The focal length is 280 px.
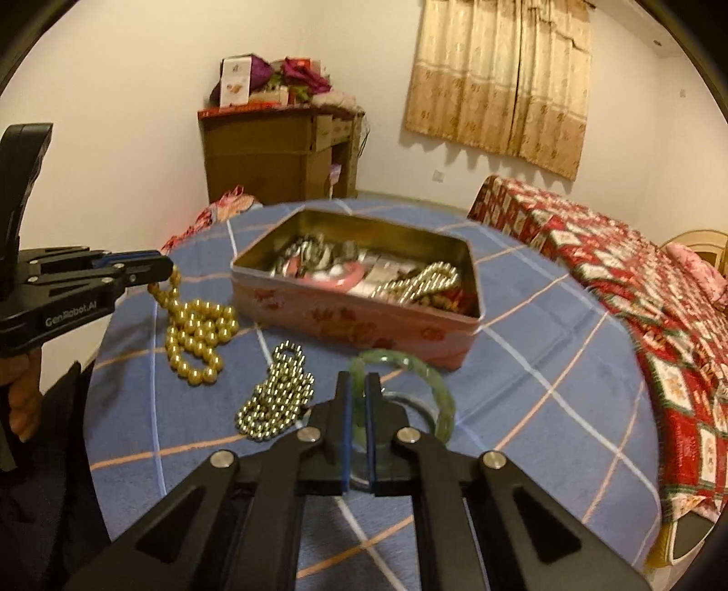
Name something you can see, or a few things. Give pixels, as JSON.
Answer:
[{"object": "gold bead necklace", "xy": [196, 337]}, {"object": "green jade bangle", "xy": [437, 387]}, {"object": "pale metal bead chain", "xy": [423, 282]}, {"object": "small-bead brass chain", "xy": [278, 396]}]

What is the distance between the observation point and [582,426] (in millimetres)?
154

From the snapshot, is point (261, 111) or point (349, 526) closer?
point (349, 526)

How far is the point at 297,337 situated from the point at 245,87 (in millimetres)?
1367

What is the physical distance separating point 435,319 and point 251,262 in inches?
6.63

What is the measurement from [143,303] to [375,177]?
7.575 ft

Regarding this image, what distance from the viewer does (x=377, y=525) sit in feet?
0.371

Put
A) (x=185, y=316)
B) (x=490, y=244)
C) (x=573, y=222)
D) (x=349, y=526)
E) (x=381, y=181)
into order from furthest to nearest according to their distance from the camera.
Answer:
1. (x=381, y=181)
2. (x=573, y=222)
3. (x=490, y=244)
4. (x=185, y=316)
5. (x=349, y=526)

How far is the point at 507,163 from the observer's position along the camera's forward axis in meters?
1.825

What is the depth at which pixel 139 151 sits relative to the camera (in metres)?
0.707

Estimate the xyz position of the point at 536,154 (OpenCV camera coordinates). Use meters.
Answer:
(1.445, -1.240, 1.622)

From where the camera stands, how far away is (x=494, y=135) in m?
1.653

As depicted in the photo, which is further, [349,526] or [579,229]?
[579,229]

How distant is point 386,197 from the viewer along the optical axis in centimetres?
227.5

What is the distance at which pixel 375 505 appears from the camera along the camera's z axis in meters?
0.123

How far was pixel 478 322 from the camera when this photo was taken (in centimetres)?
17.7

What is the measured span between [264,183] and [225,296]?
1147mm

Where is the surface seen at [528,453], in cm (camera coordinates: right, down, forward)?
(11.7, 9.7, 14.4)
